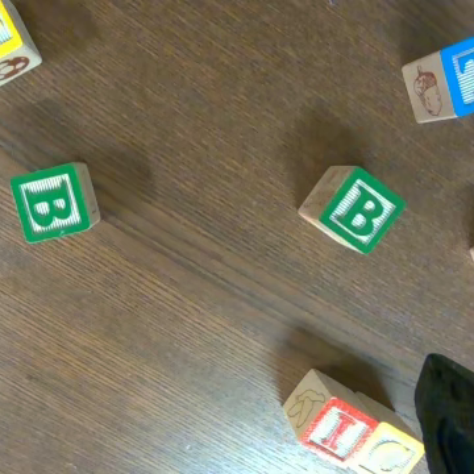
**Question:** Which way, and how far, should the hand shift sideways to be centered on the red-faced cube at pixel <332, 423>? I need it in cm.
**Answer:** 7.6 right

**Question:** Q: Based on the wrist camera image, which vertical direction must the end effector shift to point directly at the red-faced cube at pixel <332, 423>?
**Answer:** down

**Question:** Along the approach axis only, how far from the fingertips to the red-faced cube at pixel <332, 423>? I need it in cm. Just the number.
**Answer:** 7.8

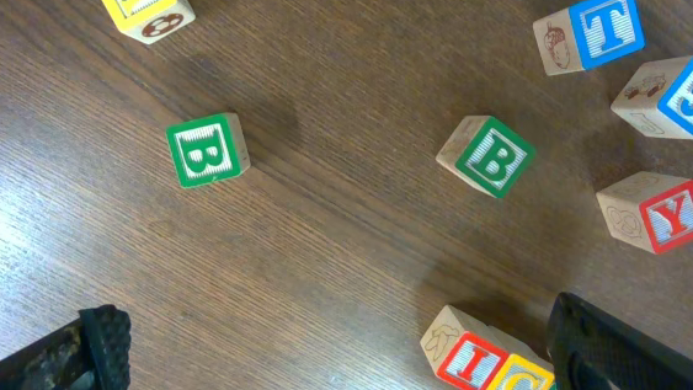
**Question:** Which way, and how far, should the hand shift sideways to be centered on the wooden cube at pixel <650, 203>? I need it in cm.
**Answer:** 16.4 right

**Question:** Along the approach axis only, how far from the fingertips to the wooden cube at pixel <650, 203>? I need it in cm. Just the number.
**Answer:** 10.4

